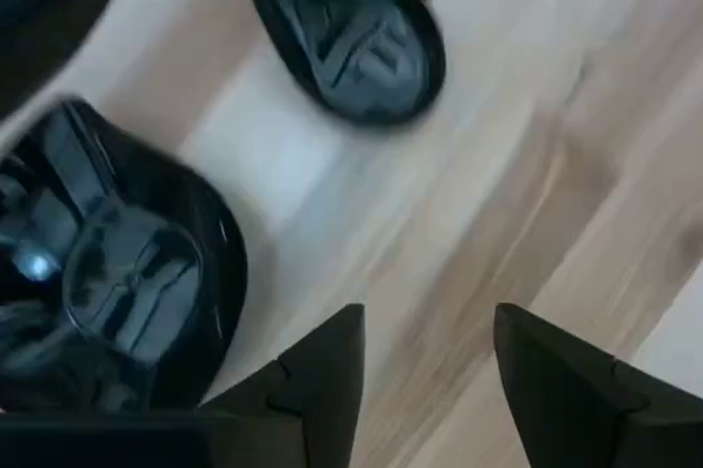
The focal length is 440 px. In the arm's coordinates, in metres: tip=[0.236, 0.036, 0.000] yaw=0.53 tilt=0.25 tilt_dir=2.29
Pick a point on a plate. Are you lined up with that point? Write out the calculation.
Plate: pixel (89, 285)
Going straight down, the gripper lands at: (426, 283)
Error right in the picture ≈ -0.109 m
Error up in the picture ≈ 0.005 m
Picture right, in the arm's axes = (cos(yaw), sin(yaw)) = (cos(0.53), sin(0.53)) = (0.863, 0.506)
Picture up, in the arm's axes = (-sin(yaw), cos(yaw)) = (-0.506, 0.863)
Move = error right × picture right + error up × picture up = -0.109 × (0.863, 0.506) + 0.005 × (-0.506, 0.863) = (-0.097, -0.051) m
New position = tip + move = (0.236, 0.036) + (-0.097, -0.051) = (0.139, -0.015) m
Distance to move = √((-0.097)² + (-0.051)²) = 0.110 m
Lined up (within 0.02 m)? 0.110 ≥ 0.02, so no
